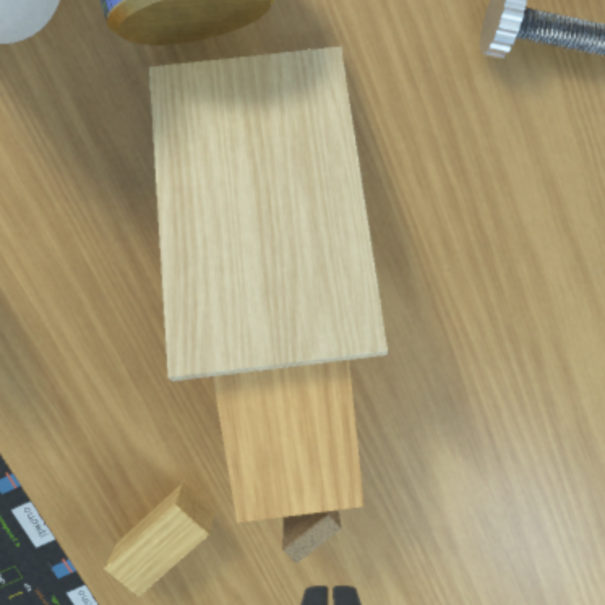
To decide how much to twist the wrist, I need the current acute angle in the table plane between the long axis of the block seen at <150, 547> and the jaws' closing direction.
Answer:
Around 42 degrees
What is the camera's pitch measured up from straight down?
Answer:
Around 10 degrees
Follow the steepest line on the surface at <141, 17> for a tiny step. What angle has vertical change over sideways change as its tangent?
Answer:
Around 89 degrees
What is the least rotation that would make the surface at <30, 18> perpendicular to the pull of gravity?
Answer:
Around 89 degrees
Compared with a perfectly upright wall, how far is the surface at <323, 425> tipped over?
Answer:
Around 90 degrees
